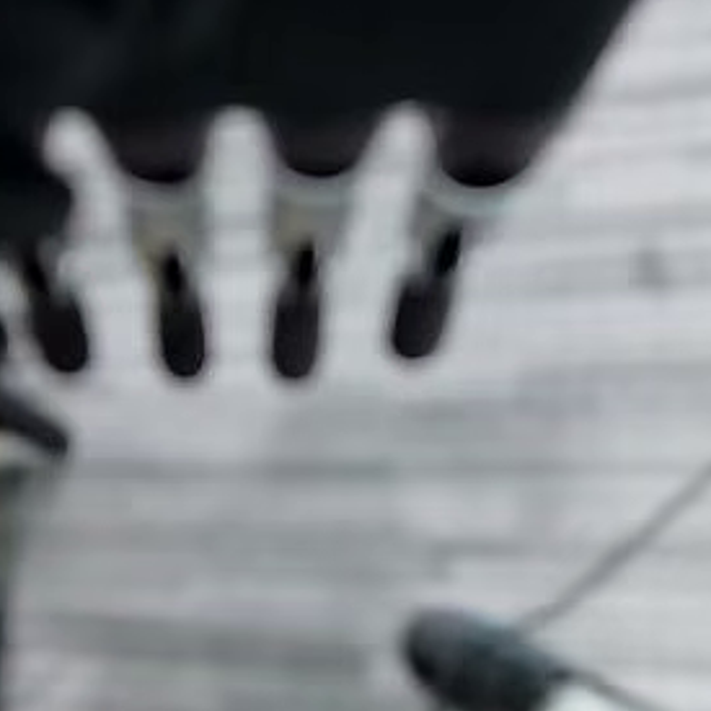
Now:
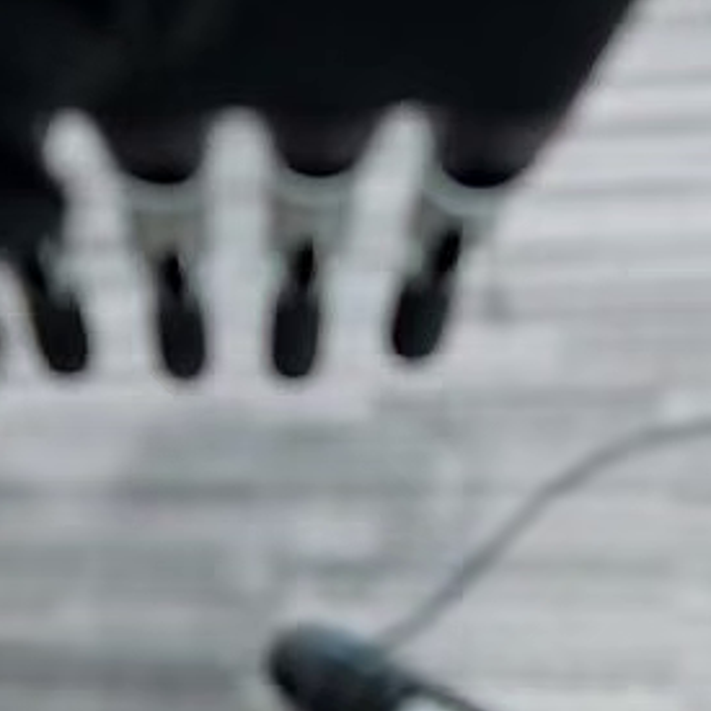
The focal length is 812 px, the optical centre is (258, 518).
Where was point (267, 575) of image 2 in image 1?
[403, 555]
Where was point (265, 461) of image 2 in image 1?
[399, 440]
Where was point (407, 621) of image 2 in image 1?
[551, 606]
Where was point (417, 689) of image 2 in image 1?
[567, 675]
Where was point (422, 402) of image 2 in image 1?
[568, 376]
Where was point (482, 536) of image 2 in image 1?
[636, 518]
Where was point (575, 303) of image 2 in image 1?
out of view
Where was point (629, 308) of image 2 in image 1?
out of view
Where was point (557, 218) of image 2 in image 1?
out of view
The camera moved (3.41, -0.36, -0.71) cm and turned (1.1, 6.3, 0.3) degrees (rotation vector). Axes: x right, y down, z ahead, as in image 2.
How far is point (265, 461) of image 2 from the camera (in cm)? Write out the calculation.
Same point in image 1: (399, 440)
Lens distortion: small
With the camera's turn undone = (399, 440) rotated by (-1.1, -6.3, -0.3) degrees = (308, 456)
Disparity in x = 308 - 265 = 43 px
Pixels from centre = 308 - 258 = 50 px
Depth = (focal length * move right - pixels from centre * move ahead) / disparity = (812 * 3.41 - 50 * (-0.71)) / 43 = (2768.92 - (-35.5)) / 43 = 2804.42 / 43 = 65.2 cm
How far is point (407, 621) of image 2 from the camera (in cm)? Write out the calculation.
Same point in image 1: (551, 606)
Lens distortion: small
With the camera's turn undone = (551, 606) rotated by (-1.1, -6.3, -0.3) degrees = (455, 617)
Disparity in x = 455 - 407 = 48 px
Pixels from centre = 455 - 258 = 197 px
Depth = (focal length * move right - pixels from centre * move ahead) / disparity = (812 * 3.41 - 197 * (-0.71)) / 48 = (2768.92 - (-139.87)) / 48 = 2908.79 / 48 = 60.6 cm
